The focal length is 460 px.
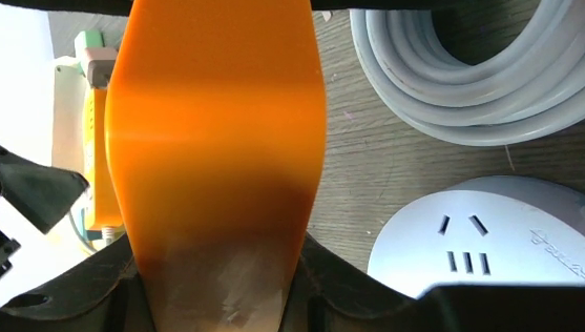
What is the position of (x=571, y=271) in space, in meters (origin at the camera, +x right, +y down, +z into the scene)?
(0.084, 0.032, 0.152)

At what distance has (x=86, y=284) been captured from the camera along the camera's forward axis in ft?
0.26

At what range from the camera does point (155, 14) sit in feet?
0.24

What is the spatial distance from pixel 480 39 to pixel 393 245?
0.296 feet

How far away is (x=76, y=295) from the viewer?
72 millimetres

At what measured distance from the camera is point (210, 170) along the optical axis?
0.07 metres

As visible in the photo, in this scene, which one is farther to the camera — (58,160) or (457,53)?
(58,160)

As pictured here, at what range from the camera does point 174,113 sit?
0.06 meters

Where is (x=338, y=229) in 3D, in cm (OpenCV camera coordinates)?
(2.5, 3.6, 26.8)

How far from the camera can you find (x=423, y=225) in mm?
190

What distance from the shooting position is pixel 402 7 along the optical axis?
0.12m

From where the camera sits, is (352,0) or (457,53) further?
(457,53)

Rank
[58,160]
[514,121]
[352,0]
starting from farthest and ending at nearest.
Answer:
[58,160]
[514,121]
[352,0]

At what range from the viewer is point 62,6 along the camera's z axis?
0.10 metres

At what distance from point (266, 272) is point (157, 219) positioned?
2.7 centimetres

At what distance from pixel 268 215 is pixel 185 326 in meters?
0.05

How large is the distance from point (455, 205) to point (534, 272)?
0.03 meters

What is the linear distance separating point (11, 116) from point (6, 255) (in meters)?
0.58

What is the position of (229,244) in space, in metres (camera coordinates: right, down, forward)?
(-0.011, 0.014, 0.081)

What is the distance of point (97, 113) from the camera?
0.48m

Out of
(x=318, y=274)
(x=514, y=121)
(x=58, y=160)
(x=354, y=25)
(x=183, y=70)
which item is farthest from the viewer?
(x=58, y=160)

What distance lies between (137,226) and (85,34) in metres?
0.52

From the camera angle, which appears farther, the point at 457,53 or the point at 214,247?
the point at 457,53
